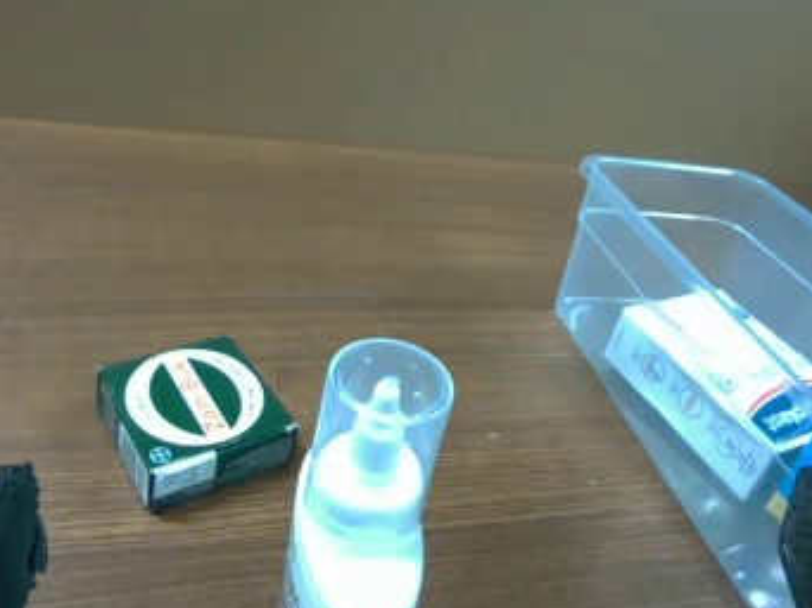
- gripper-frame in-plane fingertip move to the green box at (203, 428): 8 cm left, 13 cm down
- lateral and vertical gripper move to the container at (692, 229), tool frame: 17 cm right, 14 cm down
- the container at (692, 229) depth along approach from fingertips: 37 cm
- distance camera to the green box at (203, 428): 31 cm
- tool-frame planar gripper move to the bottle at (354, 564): 1 cm left, 8 cm down
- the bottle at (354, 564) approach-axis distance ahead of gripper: 6 cm
